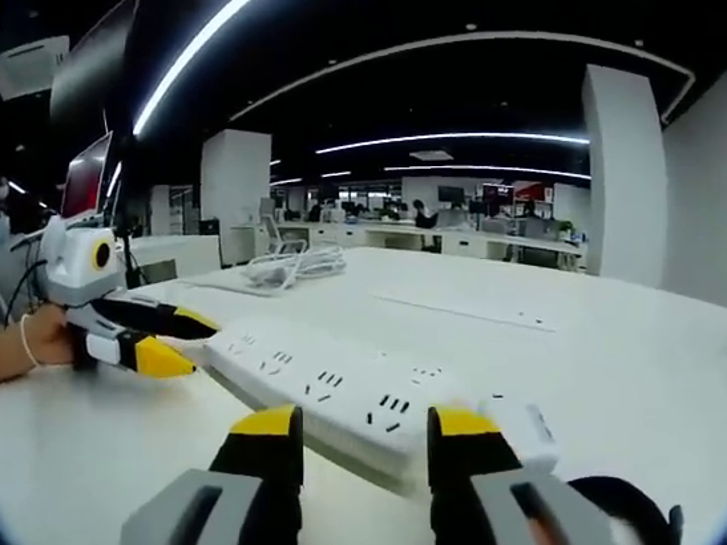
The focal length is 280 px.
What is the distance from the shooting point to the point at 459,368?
8.80 inches

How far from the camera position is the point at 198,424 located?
0.466ft

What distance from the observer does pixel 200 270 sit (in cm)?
186.2

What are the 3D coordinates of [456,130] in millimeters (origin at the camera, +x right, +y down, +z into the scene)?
(1532, -2379, 4062)

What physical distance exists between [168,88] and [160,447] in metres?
4.068

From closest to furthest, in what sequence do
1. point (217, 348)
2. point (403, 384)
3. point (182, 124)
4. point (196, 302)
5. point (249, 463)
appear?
point (249, 463) < point (403, 384) < point (217, 348) < point (196, 302) < point (182, 124)

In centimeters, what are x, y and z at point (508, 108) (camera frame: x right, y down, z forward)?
(203.2, -236.6, 308.6)

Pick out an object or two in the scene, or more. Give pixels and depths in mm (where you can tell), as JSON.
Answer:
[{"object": "black cable", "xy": [626, 509]}, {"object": "desk", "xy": [580, 356], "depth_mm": 219}, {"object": "white charger", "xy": [524, 430], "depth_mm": 98}]

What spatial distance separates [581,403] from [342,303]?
33.2 centimetres

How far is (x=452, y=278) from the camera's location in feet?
1.887

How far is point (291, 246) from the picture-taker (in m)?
3.227

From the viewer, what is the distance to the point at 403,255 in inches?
34.93

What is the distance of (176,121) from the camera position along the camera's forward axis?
3.466m

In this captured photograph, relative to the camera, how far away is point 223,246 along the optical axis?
421.7 centimetres

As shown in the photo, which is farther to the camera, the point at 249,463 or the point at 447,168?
the point at 447,168

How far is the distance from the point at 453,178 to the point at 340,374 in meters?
5.439

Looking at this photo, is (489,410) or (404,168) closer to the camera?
(489,410)

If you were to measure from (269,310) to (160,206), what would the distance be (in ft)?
18.566
